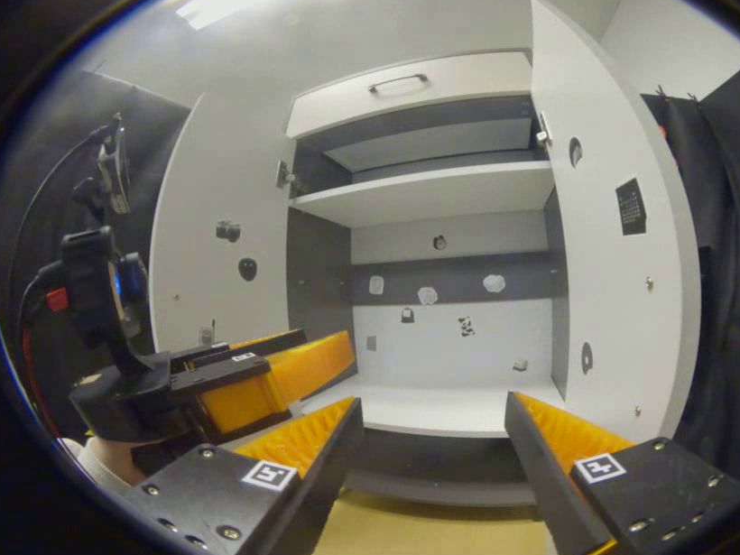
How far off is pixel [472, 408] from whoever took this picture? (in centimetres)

50.0

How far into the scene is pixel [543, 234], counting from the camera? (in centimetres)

54.5

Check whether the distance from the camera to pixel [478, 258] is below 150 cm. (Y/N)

Y

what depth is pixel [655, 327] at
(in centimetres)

9.8

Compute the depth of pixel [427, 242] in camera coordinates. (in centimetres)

66.9

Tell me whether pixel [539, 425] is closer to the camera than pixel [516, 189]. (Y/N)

Y

